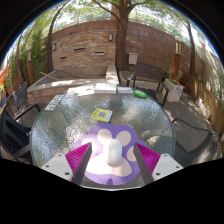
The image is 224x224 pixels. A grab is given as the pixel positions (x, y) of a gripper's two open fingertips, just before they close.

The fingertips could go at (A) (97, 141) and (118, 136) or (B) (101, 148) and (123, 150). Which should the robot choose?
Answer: B

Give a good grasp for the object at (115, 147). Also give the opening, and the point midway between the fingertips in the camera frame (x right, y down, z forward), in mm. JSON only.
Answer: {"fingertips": [[100, 151], [124, 151]], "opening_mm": 83, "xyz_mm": [2, 136, 276]}

